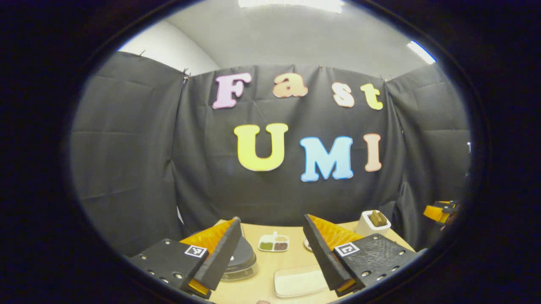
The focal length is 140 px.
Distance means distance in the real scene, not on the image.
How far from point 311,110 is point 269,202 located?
74.4cm

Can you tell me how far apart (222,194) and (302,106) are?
2.920 feet

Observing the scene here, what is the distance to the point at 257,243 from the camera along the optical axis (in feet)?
2.109

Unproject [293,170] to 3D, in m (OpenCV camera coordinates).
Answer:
(0.140, 0.106, 0.837)

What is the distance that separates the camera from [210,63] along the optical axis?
1340mm

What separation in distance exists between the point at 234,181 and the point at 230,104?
616mm

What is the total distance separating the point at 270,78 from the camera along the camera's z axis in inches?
32.32

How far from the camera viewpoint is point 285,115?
2.707ft

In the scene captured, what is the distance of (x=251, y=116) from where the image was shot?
850mm

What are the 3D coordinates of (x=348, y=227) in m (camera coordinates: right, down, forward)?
(0.552, 0.577, 0.716)

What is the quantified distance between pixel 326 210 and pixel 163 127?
139.8 centimetres

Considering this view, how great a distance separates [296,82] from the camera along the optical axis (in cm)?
79.9

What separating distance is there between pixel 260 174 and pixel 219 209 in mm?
472

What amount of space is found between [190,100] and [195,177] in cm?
72.3

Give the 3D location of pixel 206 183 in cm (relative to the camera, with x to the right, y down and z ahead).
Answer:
(-47.7, 23.1, 90.1)

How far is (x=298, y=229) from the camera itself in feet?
2.601

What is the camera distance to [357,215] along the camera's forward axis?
796 millimetres

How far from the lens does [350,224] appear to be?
752mm

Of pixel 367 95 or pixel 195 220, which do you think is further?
pixel 195 220

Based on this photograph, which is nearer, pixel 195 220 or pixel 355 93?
pixel 355 93
